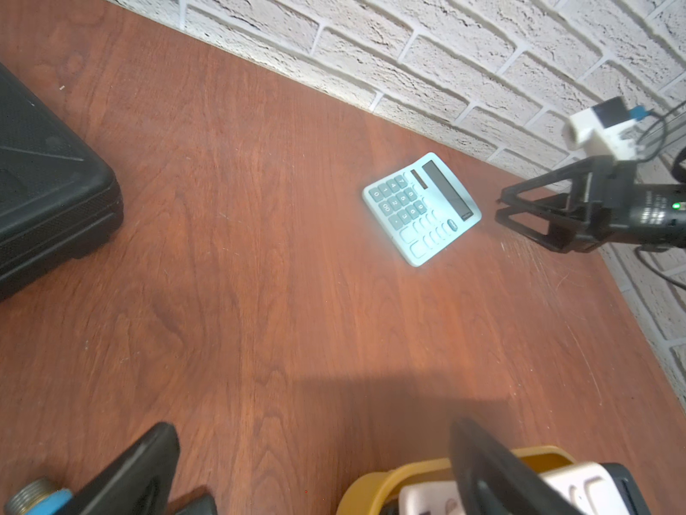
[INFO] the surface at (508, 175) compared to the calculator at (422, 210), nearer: The calculator at (422, 210)
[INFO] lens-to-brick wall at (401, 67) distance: 502 millimetres
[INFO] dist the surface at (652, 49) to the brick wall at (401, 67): 399 millimetres
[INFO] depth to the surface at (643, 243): 337 millimetres
